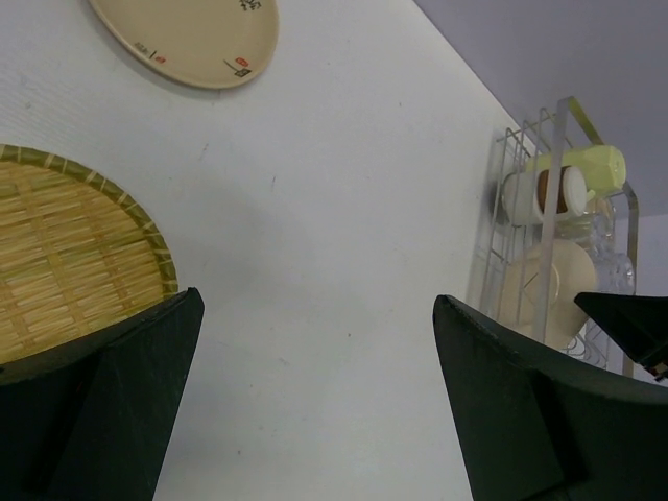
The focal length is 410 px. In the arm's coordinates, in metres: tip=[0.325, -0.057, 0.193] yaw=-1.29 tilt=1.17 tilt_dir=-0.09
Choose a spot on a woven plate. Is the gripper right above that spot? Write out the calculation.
Woven plate: at (87, 263)
Spot straight below the gripper: (156, 305)
Offset right in the image ~ -0.048 m
Offset up in the image ~ 0.025 m
Image right, in the arm's axes = (cos(yaw), sin(yaw)) = (cos(-1.29), sin(-1.29)) = (0.277, -0.961)
Image up, in the arm's axes = (-sin(yaw), cos(yaw)) = (0.961, 0.277)
Move = offset right * image right + offset up * image up = -0.048 * (0.277, -0.961) + 0.025 * (0.961, 0.277) = (0.011, 0.053) m
Target = tip + move = (0.325, -0.057) + (0.011, 0.053) = (0.336, -0.004) m
Distance to move = sqrt(0.011**2 + 0.053**2) = 0.054 m
Lined up (within 0.02 m)? 0.054 >= 0.02, so no
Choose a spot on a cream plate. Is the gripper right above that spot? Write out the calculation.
Cream plate: at (210, 44)
Spot straight below the gripper: (156, 305)
Offset right in the image ~ 0.021 m
Offset up in the image ~ 0.206 m
Image right, in the arm's axes = (cos(yaw), sin(yaw)) = (cos(-1.29), sin(-1.29)) = (0.277, -0.961)
Image up, in the arm's axes = (-sin(yaw), cos(yaw)) = (0.961, 0.277)
Move = offset right * image right + offset up * image up = 0.021 * (0.277, -0.961) + 0.206 * (0.961, 0.277) = (0.204, 0.037) m
Target = tip + move = (0.325, -0.057) + (0.204, 0.037) = (0.529, -0.020) m
Distance to move = sqrt(0.204**2 + 0.037**2) = 0.207 m
Lined up (within 0.02 m)? 0.207 >= 0.02, so no
